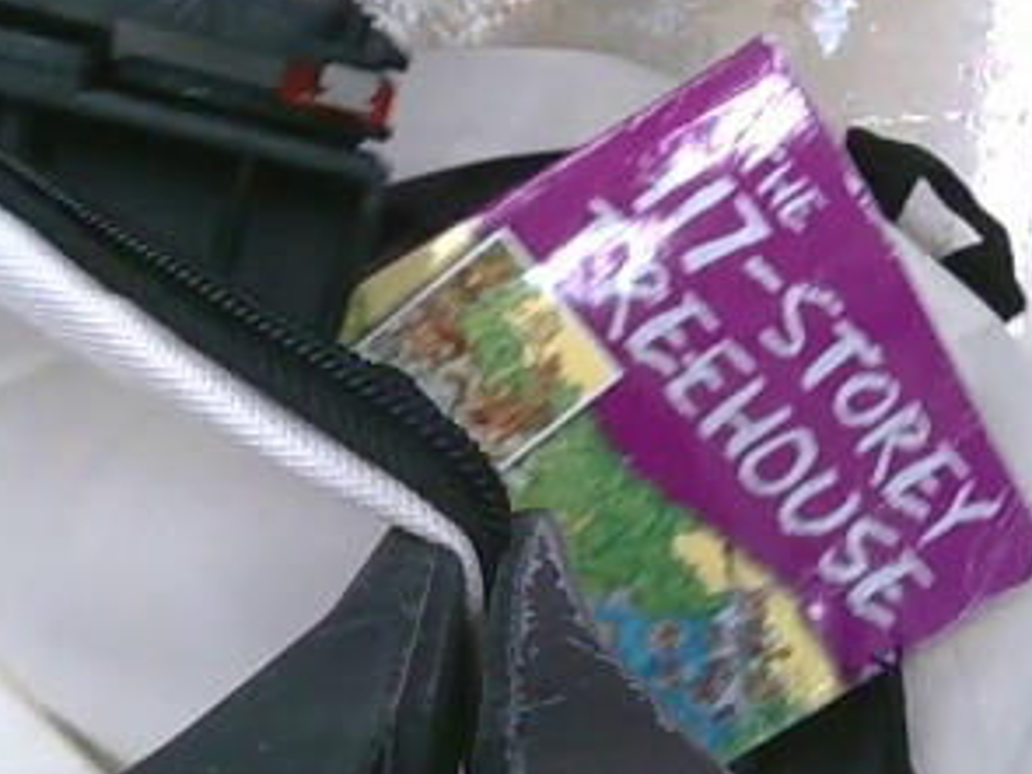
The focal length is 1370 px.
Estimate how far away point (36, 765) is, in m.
0.269
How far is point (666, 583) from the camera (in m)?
0.266
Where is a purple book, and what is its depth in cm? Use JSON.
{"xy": [683, 337], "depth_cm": 25.8}
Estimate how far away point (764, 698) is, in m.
0.273
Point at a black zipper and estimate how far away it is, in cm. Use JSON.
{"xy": [355, 401], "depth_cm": 13.6}
